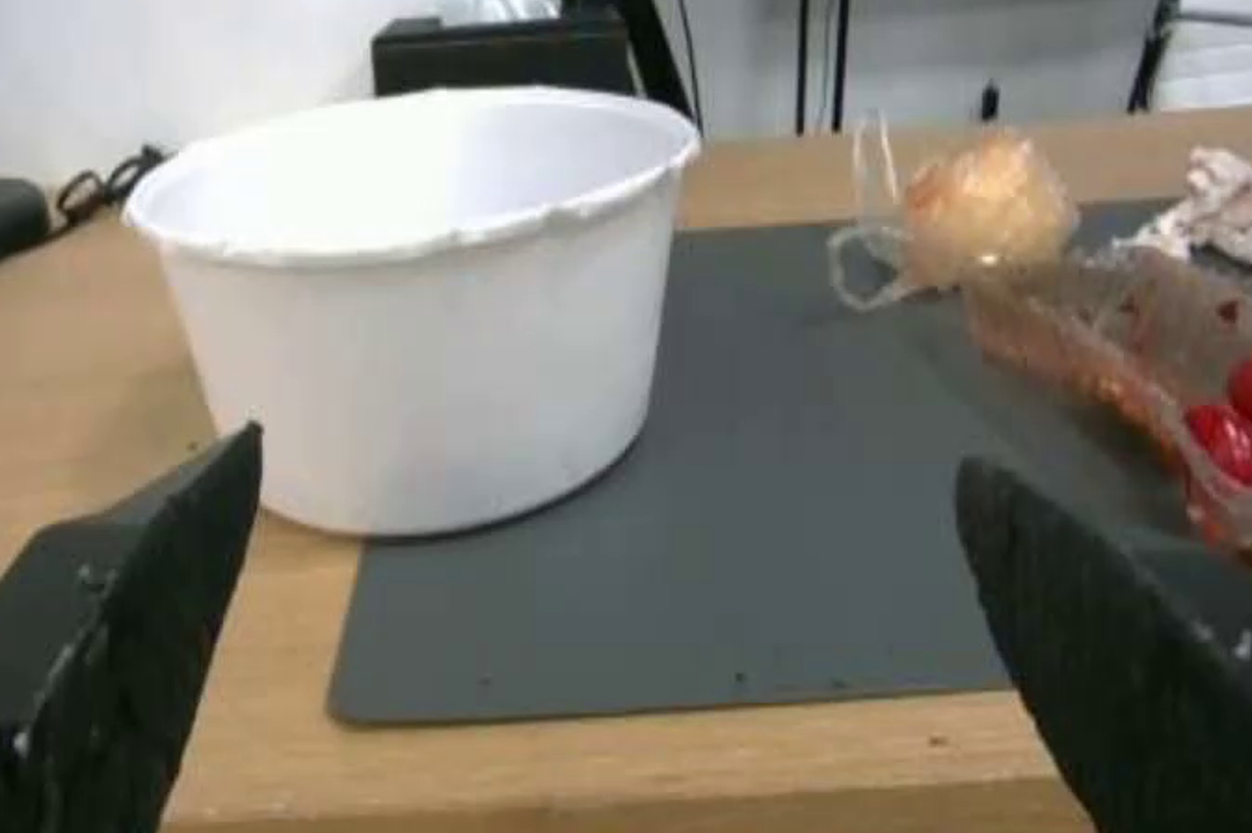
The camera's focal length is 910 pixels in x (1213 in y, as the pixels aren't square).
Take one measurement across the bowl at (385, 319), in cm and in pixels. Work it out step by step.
Actual span: about 17.7 cm
Opposite edges: (191, 349), (667, 276)
Span in pixels = sqrt((667 - 191)^2 + (349 - 276)^2) = 482 px
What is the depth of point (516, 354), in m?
0.30
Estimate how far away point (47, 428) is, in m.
0.44
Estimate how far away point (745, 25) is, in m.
2.95
